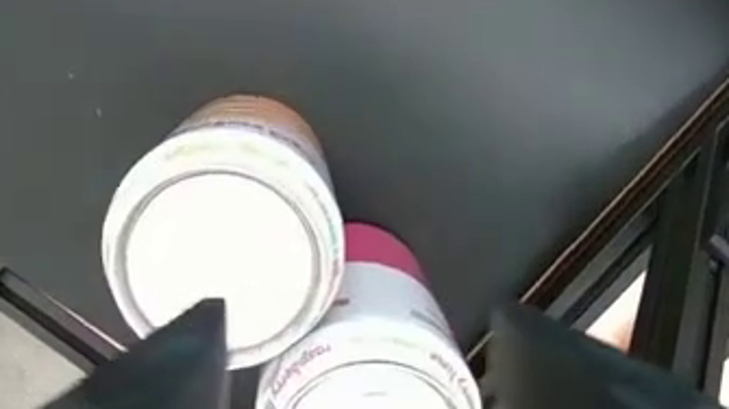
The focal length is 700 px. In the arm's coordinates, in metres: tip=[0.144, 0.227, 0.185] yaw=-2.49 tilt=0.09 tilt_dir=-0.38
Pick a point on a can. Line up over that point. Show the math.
Can: pixel (223, 218)
Going straight down, the gripper lands at: (343, 111)
Offset right in the image: about -0.035 m
Offset up in the image: about -0.012 m
Image right, in the arm's axes = (cos(yaw), sin(yaw)) = (cos(-2.49), sin(-2.49)) = (-0.795, -0.606)
Image up, in the arm's axes = (-sin(yaw), cos(yaw)) = (0.606, -0.795)
Move = offset right * image right + offset up * image up = -0.035 * (-0.795, -0.606) + (-0.012) * (0.606, -0.795) = (0.021, 0.031) m
New position = tip + move = (0.144, 0.227) + (0.021, 0.031) = (0.165, 0.258) m
Distance to move = sqrt(0.021^2 + 0.031^2) = 0.037 m
Lined up to begin with (within 0.02 m)? 0.037 >= 0.02, so no
